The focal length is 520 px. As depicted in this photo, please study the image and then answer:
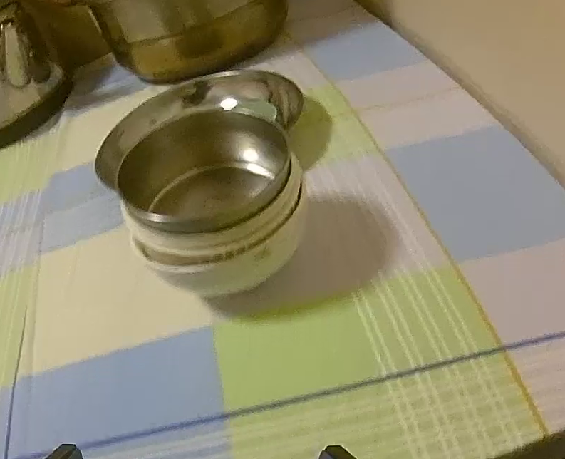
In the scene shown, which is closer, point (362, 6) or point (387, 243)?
point (387, 243)

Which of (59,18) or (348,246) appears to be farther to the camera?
(59,18)

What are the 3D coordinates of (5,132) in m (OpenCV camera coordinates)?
(-0.395, -0.156, 0.695)

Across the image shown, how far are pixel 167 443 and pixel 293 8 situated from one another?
2.272 ft

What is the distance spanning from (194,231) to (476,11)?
34.8 centimetres

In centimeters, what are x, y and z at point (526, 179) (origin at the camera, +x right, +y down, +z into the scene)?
(20.2, -4.8, 40.7)

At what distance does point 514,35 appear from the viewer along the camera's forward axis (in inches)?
15.80

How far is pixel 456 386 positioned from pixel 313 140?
0.940ft

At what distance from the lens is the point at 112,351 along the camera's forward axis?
37.1 centimetres

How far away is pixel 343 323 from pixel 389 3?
1.631 ft

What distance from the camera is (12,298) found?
1.481 feet

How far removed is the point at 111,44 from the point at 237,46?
17.7 cm

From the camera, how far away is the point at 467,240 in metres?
0.37

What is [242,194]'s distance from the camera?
369mm

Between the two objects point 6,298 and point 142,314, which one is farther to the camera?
point 6,298

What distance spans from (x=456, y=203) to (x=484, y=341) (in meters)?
0.13

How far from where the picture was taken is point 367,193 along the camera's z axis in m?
0.43

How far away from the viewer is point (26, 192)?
1.938 feet

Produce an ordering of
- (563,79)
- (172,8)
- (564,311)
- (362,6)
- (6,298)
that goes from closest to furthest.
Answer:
(564,311) < (563,79) < (6,298) < (172,8) < (362,6)

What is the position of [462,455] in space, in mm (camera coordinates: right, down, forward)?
(102, 116, 259)

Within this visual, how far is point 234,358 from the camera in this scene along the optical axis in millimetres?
342

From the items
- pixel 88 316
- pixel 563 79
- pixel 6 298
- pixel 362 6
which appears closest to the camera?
pixel 563 79

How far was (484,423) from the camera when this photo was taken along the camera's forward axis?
0.884 feet
